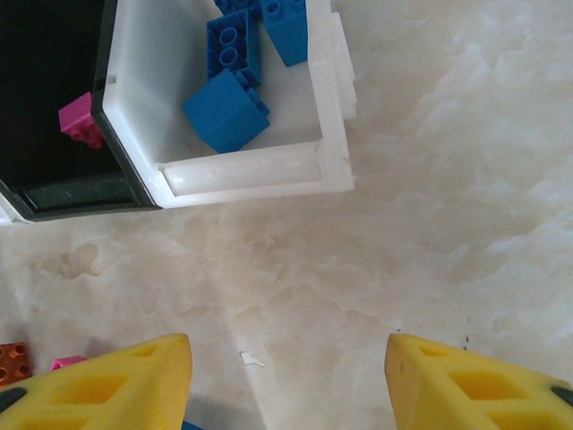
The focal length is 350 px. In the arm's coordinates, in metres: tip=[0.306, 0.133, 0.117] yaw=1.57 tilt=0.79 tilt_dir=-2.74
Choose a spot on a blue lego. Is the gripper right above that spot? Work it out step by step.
Blue lego: pixel (234, 40)
Where the gripper would land: (360, 331)
Offset right in the picture ~ -0.066 m
Offset up in the picture ~ 0.183 m
Picture right, in the arm's axes = (cos(yaw), sin(yaw)) = (cos(1.57), sin(1.57)) = (0.001, 1.000)
Picture up, in the arm's axes = (-sin(yaw), cos(yaw)) = (-1.000, 0.001)
Move = offset right * picture right + offset up * picture up = -0.066 * (0.001, 1.000) + 0.183 * (-1.000, 0.001) = (-0.183, -0.066) m
Target = tip + move = (0.306, 0.133) + (-0.183, -0.066) = (0.123, 0.067) m
Length of the move = sqrt((-0.183)**2 + (-0.066)**2) = 0.195 m
Lined up (within 0.02 m)? 0.195 >= 0.02, so no
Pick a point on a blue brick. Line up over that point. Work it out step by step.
Blue brick: pixel (227, 114)
Where the gripper would land: (360, 331)
Offset right in the picture ~ -0.064 m
Offset up in the picture ~ 0.124 m
Picture right, in the arm's axes = (cos(yaw), sin(yaw)) = (cos(1.57), sin(1.57)) = (0.001, 1.000)
Picture up, in the arm's axes = (-sin(yaw), cos(yaw)) = (-1.000, 0.001)
Move = offset right * picture right + offset up * picture up = -0.064 * (0.001, 1.000) + 0.124 * (-1.000, 0.001) = (-0.124, -0.064) m
Target = tip + move = (0.306, 0.133) + (-0.124, -0.064) = (0.182, 0.069) m
Length of the move = sqrt((-0.124)**2 + (-0.064)**2) = 0.140 m
Lined up before moving (within 0.02 m)? 0.140 >= 0.02, so no
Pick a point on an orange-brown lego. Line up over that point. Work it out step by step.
Orange-brown lego: pixel (14, 363)
Where the gripper would land: (360, 331)
Offset right in the picture ~ -0.253 m
Offset up in the picture ~ -0.025 m
Picture right, in the arm's axes = (cos(yaw), sin(yaw)) = (cos(1.57), sin(1.57)) = (0.001, 1.000)
Picture up, in the arm's axes = (-sin(yaw), cos(yaw)) = (-1.000, 0.001)
Move = offset right * picture right + offset up * picture up = -0.253 * (0.001, 1.000) + (-0.025) * (-1.000, 0.001) = (0.025, -0.253) m
Target = tip + move = (0.306, 0.133) + (0.025, -0.253) = (0.331, -0.120) m
Length of the move = sqrt(0.025**2 + (-0.253)**2) = 0.254 m
Lined up before moving (within 0.02 m)? 0.254 >= 0.02, so no
